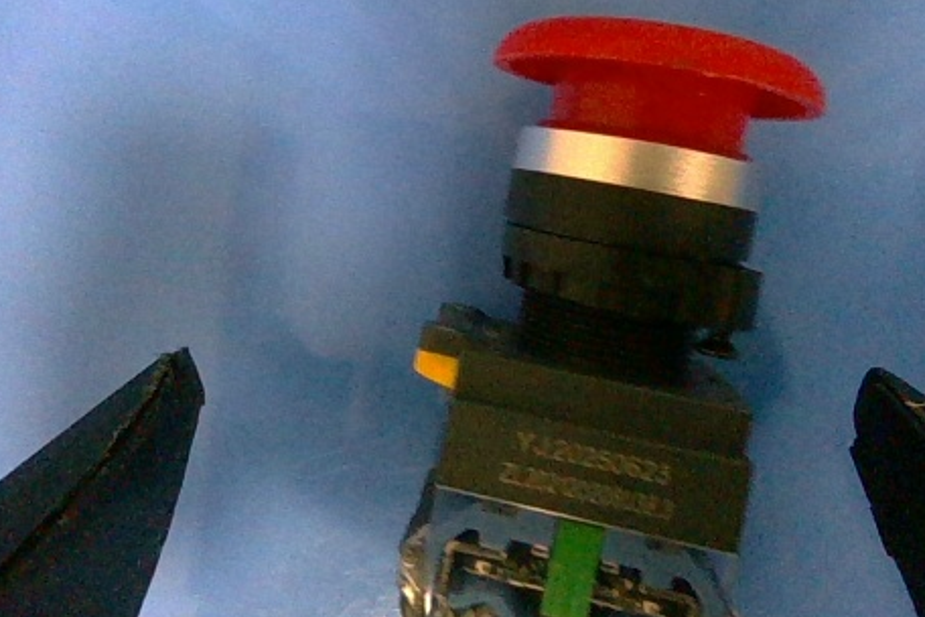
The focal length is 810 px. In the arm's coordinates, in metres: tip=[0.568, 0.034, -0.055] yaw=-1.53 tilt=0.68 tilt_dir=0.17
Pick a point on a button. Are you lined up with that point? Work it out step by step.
Button: at (625, 303)
Spot straight below the gripper: (510, 361)
Error right in the image: about 0.011 m
Error up in the image: about 0.007 m
Image right, in the arm's axes = (cos(yaw), sin(yaw)) = (cos(-1.53), sin(-1.53)) = (0.041, -0.999)
Image up, in the arm's axes = (-sin(yaw), cos(yaw)) = (0.999, 0.041)
Move = error right * image right + error up * image up = 0.011 * (0.041, -0.999) + 0.007 * (0.999, 0.041) = (0.007, -0.011) m
Goal = tip + move = (0.568, 0.034) + (0.007, -0.011) = (0.575, 0.023) m
Distance to move = sqrt(0.007^2 + (-0.011)^2) = 0.013 m
Lined up (within 0.02 m)? 0.013 < 0.02, so yes
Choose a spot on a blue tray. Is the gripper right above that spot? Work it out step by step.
Blue tray: at (96, 96)
Spot straight below the gripper: (510, 361)
Error right in the image: about -0.066 m
Error up in the image: about 0.038 m
Image right, in the arm's axes = (cos(yaw), sin(yaw)) = (cos(-1.53), sin(-1.53)) = (0.041, -0.999)
Image up, in the arm's axes = (-sin(yaw), cos(yaw)) = (0.999, 0.041)
Move = error right * image right + error up * image up = -0.066 * (0.041, -0.999) + 0.038 * (0.999, 0.041) = (0.035, 0.067) m
Goal = tip + move = (0.568, 0.034) + (0.035, 0.067) = (0.603, 0.101) m
Distance to move = sqrt(0.035^2 + 0.067^2) = 0.076 m
Lined up (within 0.02 m)? 0.076 >= 0.02, so no
